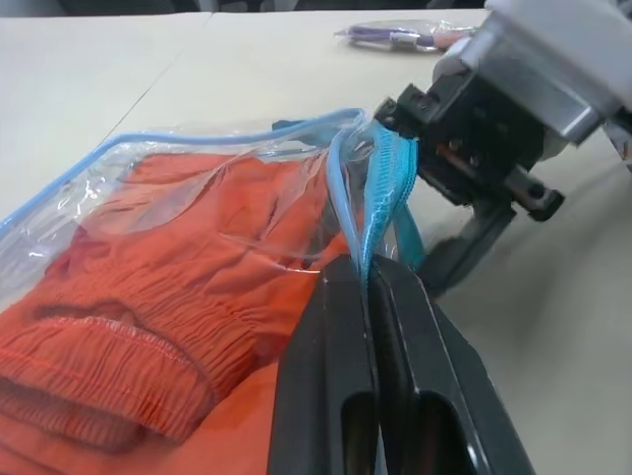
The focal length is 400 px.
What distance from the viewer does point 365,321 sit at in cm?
6.8

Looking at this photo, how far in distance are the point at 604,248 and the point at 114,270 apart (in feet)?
0.81

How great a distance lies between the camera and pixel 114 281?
130 millimetres

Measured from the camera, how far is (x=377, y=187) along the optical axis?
0.10 metres

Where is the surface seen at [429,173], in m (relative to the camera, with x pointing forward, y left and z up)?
(0.168, -0.048, 0.027)

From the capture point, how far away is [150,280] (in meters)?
0.13

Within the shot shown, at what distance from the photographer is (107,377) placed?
0.375 feet

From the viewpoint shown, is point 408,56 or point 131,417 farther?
point 408,56

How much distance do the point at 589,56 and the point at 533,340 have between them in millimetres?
131

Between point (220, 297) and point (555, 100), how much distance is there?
0.12 m

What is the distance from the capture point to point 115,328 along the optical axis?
0.12 meters

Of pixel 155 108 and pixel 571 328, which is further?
pixel 155 108

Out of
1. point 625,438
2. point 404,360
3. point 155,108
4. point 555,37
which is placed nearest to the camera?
point 404,360

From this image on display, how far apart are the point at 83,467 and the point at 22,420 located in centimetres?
2.3

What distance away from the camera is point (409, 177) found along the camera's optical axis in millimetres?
109

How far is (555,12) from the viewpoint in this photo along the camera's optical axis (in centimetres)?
10.6

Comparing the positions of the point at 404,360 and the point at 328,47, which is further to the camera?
the point at 328,47

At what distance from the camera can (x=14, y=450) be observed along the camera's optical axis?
0.12m

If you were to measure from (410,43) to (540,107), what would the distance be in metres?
0.35

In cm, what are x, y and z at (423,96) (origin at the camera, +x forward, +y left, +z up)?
(14.2, -3.8, 5.0)

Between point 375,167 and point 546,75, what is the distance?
5.8 centimetres

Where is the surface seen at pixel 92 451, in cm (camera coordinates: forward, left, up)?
(11.9, 6.8, -6.5)

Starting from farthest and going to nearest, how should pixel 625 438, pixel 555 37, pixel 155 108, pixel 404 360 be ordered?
pixel 155 108 > pixel 625 438 > pixel 555 37 > pixel 404 360
